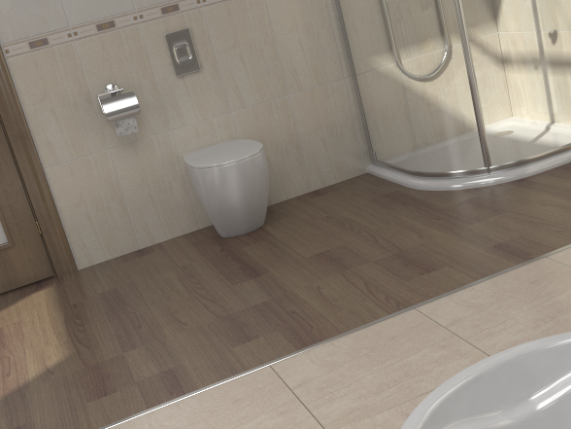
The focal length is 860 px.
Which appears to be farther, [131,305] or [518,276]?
[131,305]

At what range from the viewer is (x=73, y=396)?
108 inches

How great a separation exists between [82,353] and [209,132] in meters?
1.44

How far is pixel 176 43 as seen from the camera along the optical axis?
13.2ft

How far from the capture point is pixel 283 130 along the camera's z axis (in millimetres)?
4265

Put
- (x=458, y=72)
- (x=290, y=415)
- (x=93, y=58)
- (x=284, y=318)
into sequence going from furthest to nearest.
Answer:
(x=93, y=58) → (x=458, y=72) → (x=284, y=318) → (x=290, y=415)

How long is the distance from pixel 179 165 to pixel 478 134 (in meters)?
1.41

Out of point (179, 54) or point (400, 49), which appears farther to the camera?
point (179, 54)

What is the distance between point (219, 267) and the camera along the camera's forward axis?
3.60 metres

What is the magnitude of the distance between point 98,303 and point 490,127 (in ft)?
5.95

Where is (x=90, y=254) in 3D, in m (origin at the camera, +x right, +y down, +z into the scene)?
(-0.91, 0.19, 4.08)

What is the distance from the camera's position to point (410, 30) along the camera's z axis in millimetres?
3691

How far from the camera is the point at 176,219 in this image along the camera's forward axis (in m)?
4.18

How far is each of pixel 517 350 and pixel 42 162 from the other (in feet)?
8.10

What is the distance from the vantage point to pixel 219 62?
410 centimetres

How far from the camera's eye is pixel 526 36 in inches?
142

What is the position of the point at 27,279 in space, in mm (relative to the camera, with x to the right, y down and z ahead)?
(-1193, 302, 4023)

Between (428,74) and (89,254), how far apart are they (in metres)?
1.77

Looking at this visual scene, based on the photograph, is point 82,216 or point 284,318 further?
point 82,216

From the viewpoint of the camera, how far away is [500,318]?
8.20ft

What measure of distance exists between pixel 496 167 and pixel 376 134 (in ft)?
2.41

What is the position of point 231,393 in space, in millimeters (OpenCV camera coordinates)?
(-155, 515, 2479)

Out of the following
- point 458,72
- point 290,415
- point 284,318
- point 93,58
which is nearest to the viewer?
point 290,415
